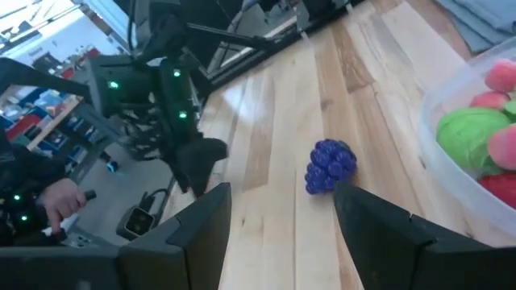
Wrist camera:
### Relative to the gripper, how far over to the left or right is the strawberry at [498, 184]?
right 148 mm

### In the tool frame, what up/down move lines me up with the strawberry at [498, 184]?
down 28 mm

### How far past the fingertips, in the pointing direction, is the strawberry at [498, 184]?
~57 mm

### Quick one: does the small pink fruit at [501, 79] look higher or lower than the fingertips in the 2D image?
higher

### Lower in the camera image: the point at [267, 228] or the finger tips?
the point at [267, 228]

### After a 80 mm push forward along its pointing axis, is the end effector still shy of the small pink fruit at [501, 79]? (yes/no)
yes

